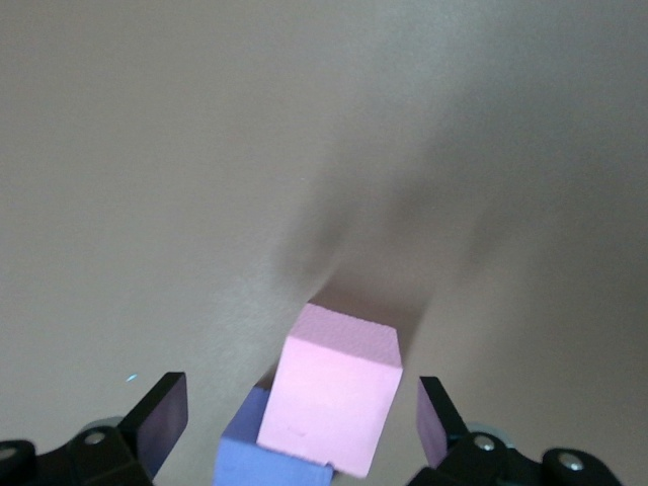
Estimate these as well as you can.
- the low block seen at [258, 457] depth from viewpoint: 20.5 cm
- remaining gripper advance to the leaning block seen at [334, 400]: 3.2 cm
- the low block seen at [258, 457] side relative to gripper (left/right): Left
